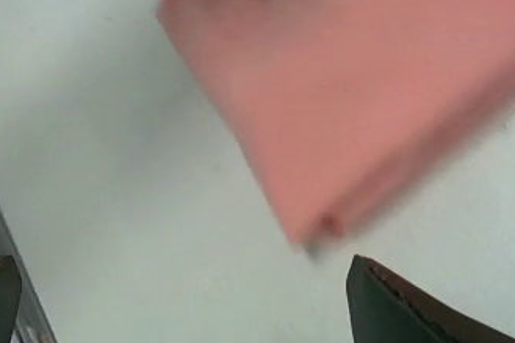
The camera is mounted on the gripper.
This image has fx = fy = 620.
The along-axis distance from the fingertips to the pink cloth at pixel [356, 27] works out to 0.229 m.
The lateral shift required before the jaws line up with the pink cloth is 0.092 m right.
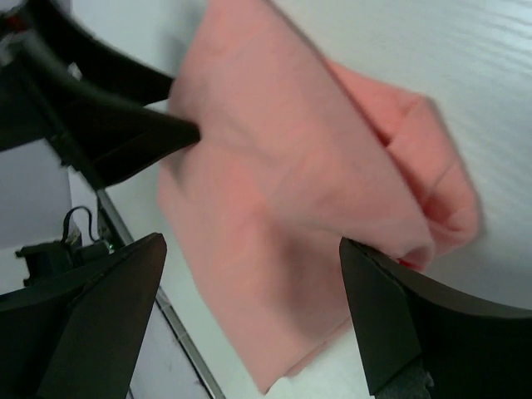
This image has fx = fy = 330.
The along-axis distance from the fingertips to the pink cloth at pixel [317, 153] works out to 0.050 m.
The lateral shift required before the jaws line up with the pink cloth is 0.033 m right.
